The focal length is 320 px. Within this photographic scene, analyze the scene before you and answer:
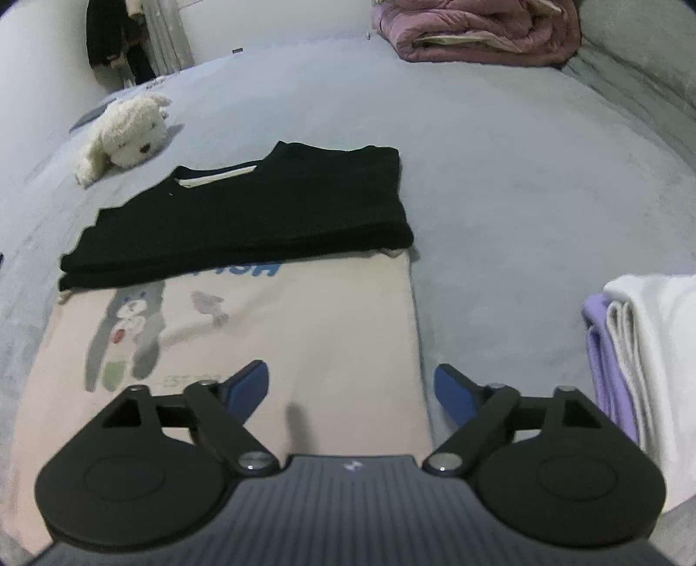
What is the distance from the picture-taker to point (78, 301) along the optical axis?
10.14 inches

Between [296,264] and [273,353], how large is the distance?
7.6cm

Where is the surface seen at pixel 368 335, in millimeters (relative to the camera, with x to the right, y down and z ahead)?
(10, 29, 203)

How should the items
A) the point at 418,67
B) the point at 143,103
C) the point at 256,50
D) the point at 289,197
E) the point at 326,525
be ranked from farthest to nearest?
the point at 256,50
the point at 418,67
the point at 143,103
the point at 289,197
the point at 326,525

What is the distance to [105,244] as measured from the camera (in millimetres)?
289

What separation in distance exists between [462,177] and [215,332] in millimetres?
272

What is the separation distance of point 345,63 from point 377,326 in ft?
2.369

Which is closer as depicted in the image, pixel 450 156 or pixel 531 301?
pixel 531 301

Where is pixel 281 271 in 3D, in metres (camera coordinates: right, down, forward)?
(-0.055, -0.014, 0.244)

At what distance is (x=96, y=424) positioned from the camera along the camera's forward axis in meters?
0.062

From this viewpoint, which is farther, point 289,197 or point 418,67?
point 418,67

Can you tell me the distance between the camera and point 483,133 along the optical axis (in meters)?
0.359

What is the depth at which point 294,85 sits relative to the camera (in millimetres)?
565

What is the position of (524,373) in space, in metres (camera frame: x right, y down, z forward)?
(0.108, 0.053, 0.177)

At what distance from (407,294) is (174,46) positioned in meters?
2.664

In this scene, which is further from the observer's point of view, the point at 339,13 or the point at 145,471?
the point at 339,13

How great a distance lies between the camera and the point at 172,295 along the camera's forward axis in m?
0.243

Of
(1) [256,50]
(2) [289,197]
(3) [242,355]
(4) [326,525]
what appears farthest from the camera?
(1) [256,50]

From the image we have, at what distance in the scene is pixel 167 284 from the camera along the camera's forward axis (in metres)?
0.252

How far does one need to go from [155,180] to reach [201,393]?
438 millimetres

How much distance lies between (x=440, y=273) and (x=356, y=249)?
6.6 centimetres

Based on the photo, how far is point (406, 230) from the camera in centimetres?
23.8

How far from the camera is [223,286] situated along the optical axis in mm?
241
